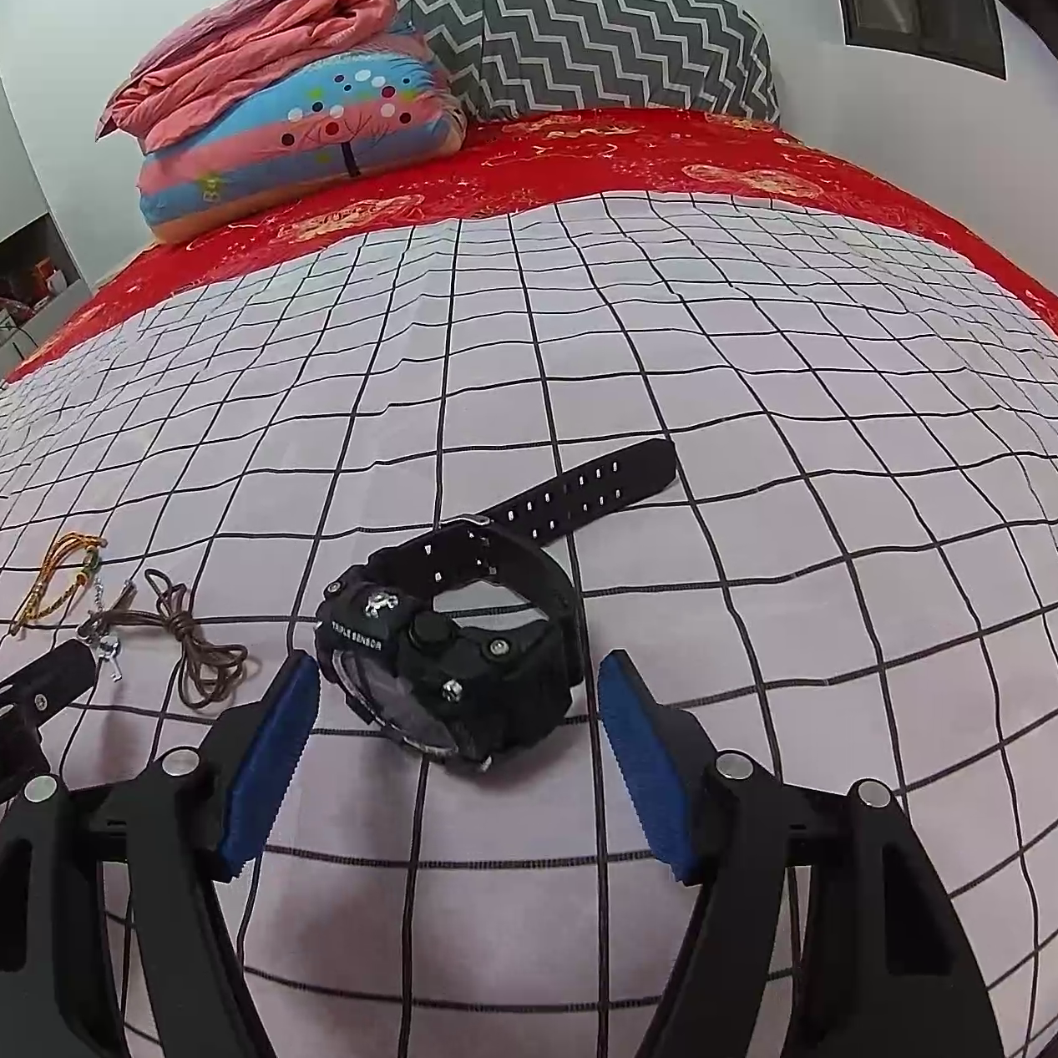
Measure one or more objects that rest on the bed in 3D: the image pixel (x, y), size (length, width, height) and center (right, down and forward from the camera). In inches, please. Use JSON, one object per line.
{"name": "black wristwatch", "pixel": [439, 688], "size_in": [5.0, 2.6, 1.9], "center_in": [-0.1, 0.0, 5.7]}

